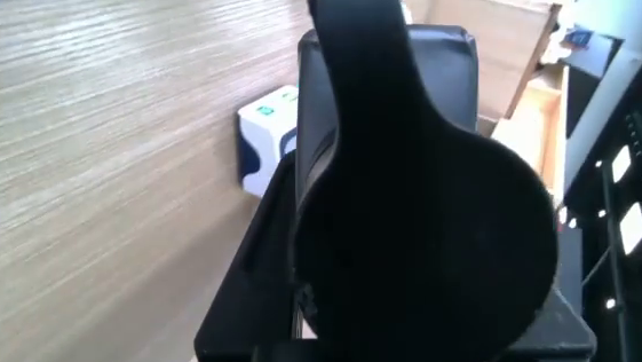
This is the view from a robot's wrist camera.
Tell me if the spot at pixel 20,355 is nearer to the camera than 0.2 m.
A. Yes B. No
B
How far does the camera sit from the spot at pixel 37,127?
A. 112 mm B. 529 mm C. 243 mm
C
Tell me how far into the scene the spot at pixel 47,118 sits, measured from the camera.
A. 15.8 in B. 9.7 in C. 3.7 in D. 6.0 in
B
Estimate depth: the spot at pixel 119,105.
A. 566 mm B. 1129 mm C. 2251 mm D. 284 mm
D
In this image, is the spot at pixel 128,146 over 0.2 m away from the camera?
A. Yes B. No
A
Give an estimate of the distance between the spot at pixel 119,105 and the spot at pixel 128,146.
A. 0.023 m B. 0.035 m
B
